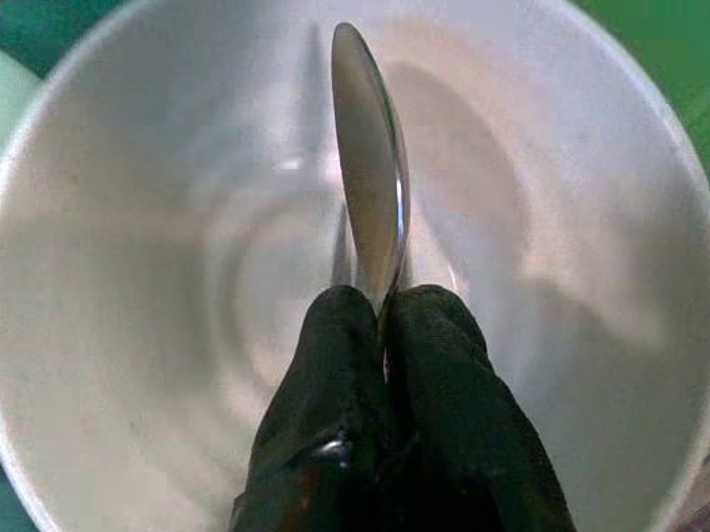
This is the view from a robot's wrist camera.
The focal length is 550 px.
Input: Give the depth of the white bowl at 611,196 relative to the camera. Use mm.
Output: Approximately 120 millimeters.
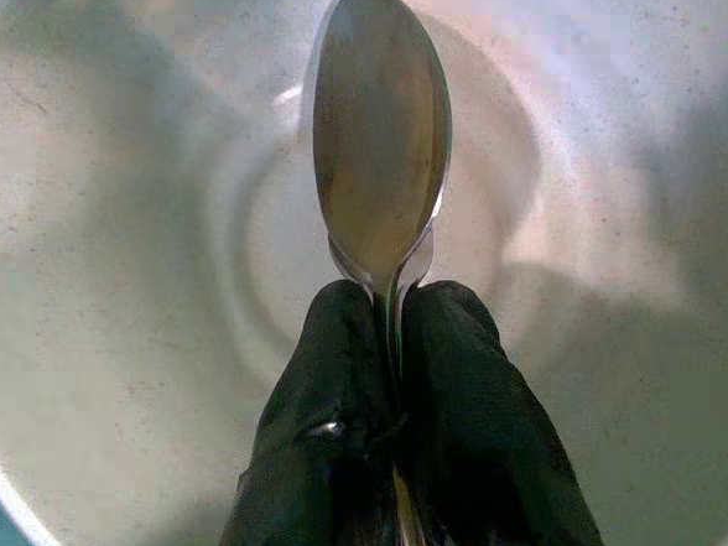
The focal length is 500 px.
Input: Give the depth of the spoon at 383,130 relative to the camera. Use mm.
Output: Approximately 104 millimeters.
